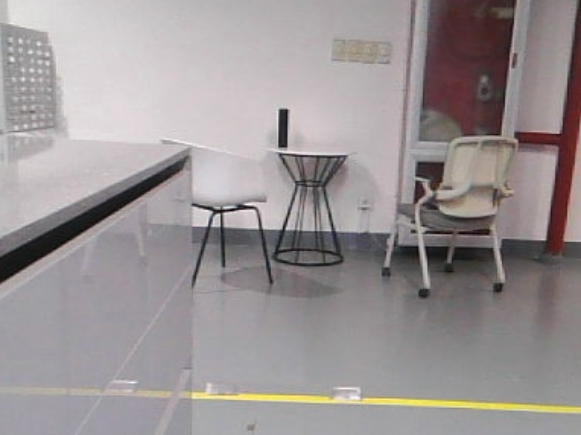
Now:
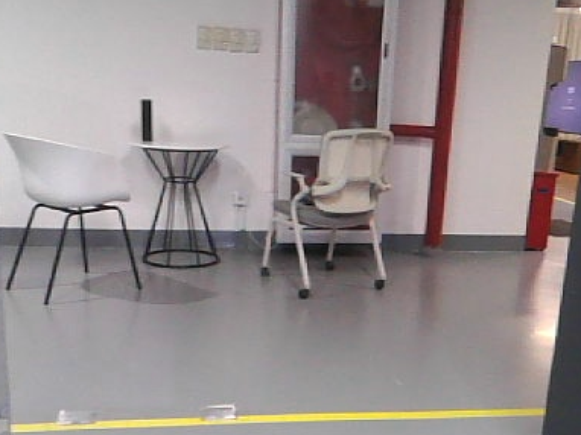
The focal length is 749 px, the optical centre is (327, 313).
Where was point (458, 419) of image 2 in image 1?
[574, 414]
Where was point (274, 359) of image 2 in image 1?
[396, 351]
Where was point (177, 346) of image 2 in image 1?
[307, 334]
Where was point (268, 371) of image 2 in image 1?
[390, 361]
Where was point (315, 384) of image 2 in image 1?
[435, 374]
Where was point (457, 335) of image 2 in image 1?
[575, 338]
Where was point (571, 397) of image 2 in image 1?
out of view
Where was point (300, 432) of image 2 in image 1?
[421, 416]
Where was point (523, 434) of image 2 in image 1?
out of view
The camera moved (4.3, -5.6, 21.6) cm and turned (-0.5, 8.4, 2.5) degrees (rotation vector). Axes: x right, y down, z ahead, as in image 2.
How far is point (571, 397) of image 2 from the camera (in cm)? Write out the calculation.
In image 1: out of view, so can't triangulate
Depth: about 192.1 cm
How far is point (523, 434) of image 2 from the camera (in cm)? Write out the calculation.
In image 1: out of view, so can't triangulate
Depth: about 244.2 cm
